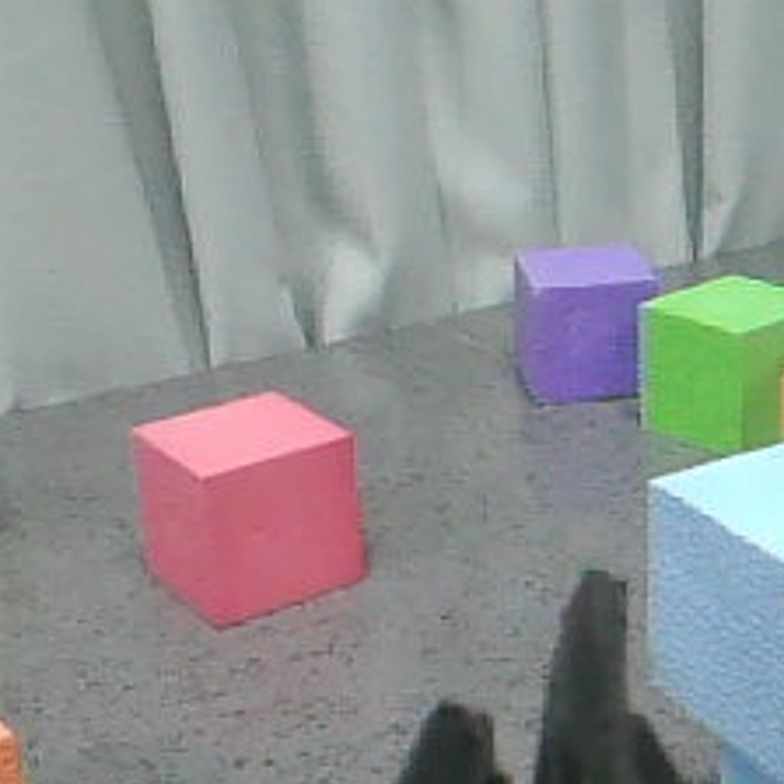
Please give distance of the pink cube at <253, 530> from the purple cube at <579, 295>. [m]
The distance is about 0.242 m.
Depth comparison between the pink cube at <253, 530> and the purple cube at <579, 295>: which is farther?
The purple cube, I'd say.
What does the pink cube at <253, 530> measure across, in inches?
roughly 3.3 in
